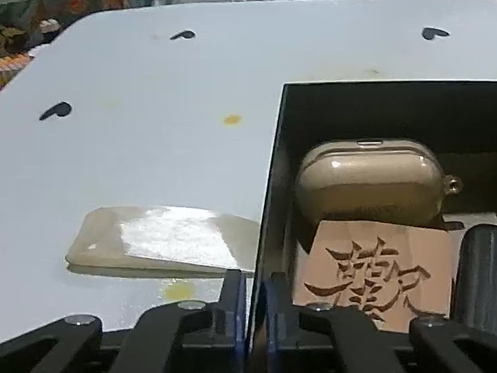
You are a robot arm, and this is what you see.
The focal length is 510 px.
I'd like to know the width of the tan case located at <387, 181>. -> 4.0 centimeters
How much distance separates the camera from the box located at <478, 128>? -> 25.7 centimeters
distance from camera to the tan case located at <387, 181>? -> 23.6 centimeters
